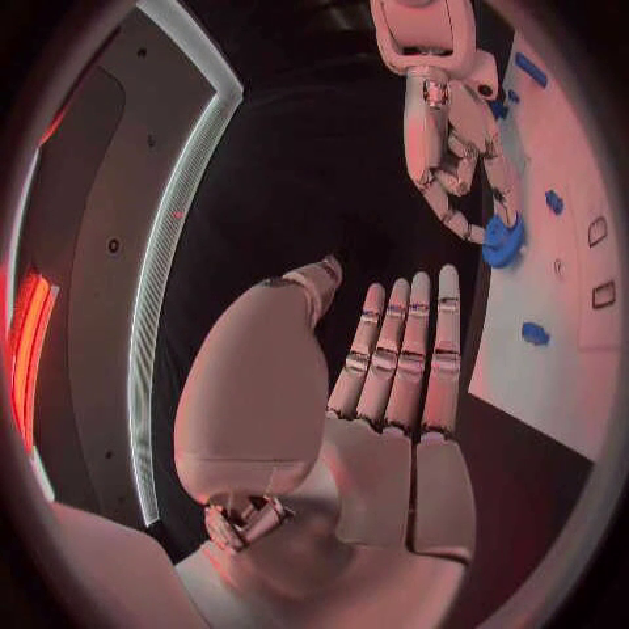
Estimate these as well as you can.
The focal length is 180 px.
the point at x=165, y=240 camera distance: 0.834 m
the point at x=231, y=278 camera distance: 0.622 m
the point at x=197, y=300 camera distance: 0.688 m
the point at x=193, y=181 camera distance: 0.886 m
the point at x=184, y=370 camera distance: 0.683 m
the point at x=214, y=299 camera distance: 0.643 m
